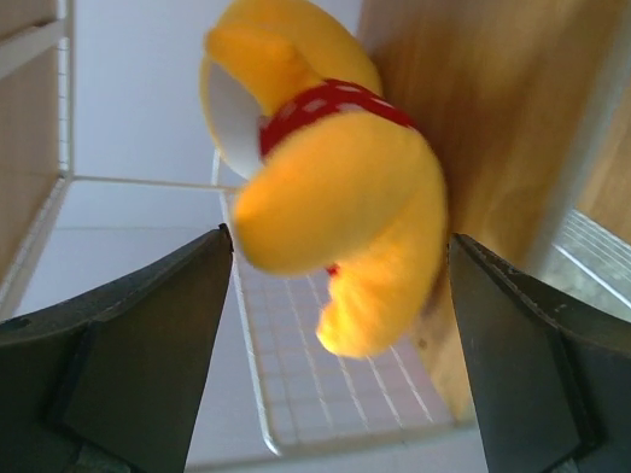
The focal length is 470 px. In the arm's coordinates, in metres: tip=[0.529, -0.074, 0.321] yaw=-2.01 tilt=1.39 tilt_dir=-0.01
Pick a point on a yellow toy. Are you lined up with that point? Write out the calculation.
Yellow toy: pixel (344, 198)
Going straight down, the gripper lands at: (384, 245)
Gap right in the picture ≈ 0.017 m (measured in the arm's xy plane; from this camera angle, the point appears left of the landing spot)
Gap up in the picture ≈ 0.010 m
Picture right, in the arm's axes = (cos(yaw), sin(yaw)) = (cos(-2.01), sin(-2.01)) = (-0.425, -0.905)
Picture up, in the arm's axes = (-sin(yaw), cos(yaw)) = (0.905, -0.425)
Move = gap right · picture right + gap up · picture up = 0.017 · (-0.425, -0.905) + 0.010 · (0.905, -0.425) = (0.002, -0.020) m
Goal = tip + move = (0.529, -0.074) + (0.002, -0.020) = (0.531, -0.094) m
Distance to move = √(0.002² + (-0.020)²) = 0.02010 m
Lined up (within 0.02 m)? 0.02010 ≥ 0.02, so no
